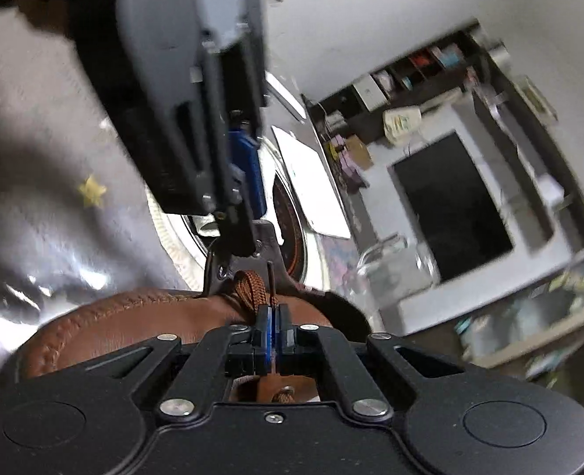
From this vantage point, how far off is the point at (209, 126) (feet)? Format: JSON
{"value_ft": 0.3}
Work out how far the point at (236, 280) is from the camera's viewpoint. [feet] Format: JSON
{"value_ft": 0.5}
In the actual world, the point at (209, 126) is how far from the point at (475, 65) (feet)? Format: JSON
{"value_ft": 9.1}
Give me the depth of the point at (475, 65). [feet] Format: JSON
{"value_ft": 6.7}
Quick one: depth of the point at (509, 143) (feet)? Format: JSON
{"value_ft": 6.2}
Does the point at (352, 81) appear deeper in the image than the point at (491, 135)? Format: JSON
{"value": true}
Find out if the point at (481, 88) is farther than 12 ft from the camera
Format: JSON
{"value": false}
